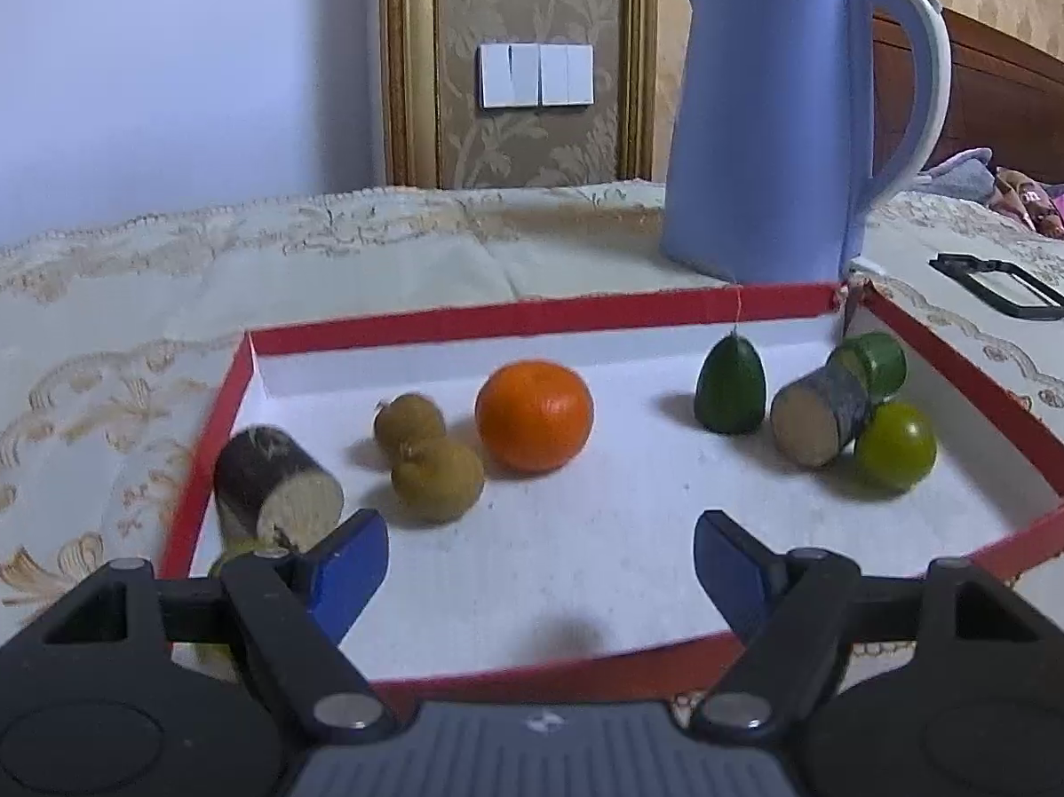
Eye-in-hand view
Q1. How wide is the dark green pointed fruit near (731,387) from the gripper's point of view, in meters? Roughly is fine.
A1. approximately 0.03 meters

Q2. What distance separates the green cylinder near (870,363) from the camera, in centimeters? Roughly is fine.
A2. approximately 28 centimeters

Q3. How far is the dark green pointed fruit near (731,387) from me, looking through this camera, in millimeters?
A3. approximately 265 millimeters

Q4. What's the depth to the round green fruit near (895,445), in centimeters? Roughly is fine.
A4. approximately 22 centimeters

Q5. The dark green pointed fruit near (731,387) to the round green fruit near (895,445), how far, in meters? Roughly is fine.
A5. approximately 0.07 meters

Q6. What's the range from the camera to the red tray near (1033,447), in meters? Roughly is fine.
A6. approximately 0.22 meters

